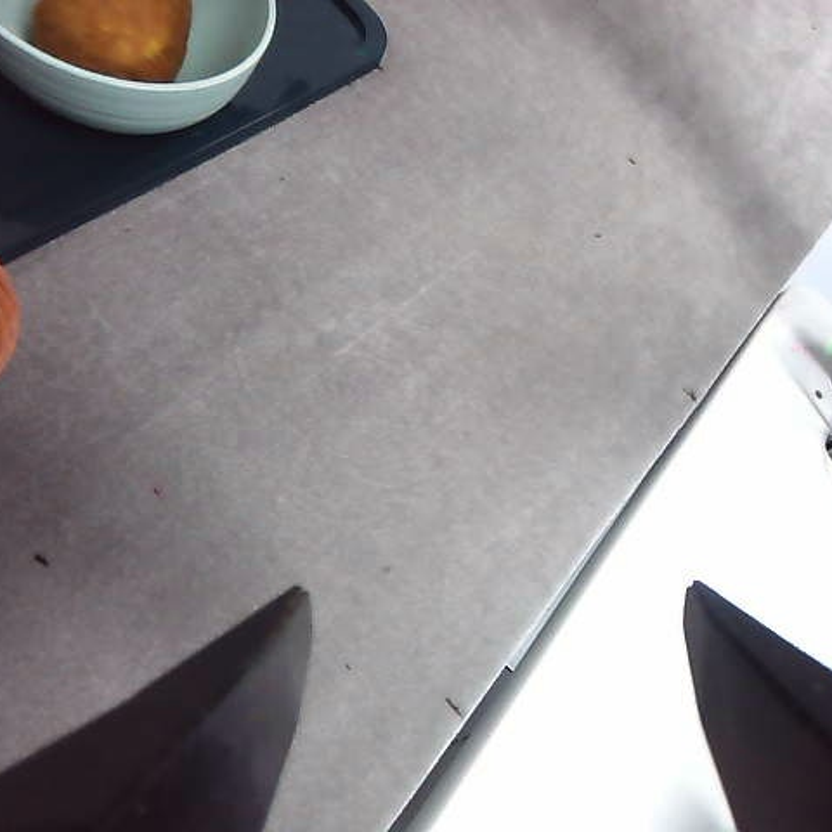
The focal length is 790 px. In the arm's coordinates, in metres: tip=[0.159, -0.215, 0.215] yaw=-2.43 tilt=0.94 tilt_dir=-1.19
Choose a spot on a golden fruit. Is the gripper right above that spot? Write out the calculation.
Golden fruit: pixel (115, 30)
Going straight down, the gripper lands at: (283, 750)
Error right in the picture ≈ -0.107 m
Error up in the picture ≈ 0.249 m
Picture right, in the arm's axes = (cos(yaw), sin(yaw)) = (cos(-2.43), sin(-2.43)) = (-0.757, -0.653)
Picture up, in the arm's axes = (-sin(yaw), cos(yaw)) = (0.653, -0.757)
Move = error right * picture right + error up * picture up = -0.107 * (-0.757, -0.653) + 0.249 * (0.653, -0.757) = (0.244, -0.119) m
New position = tip + move = (0.159, -0.215) + (0.244, -0.119) = (0.403, -0.334) m
Length of the move = sqrt(0.244^2 + (-0.119)^2) = 0.271 m
Lined up (within 0.02 m)? 0.271 >= 0.02, so no
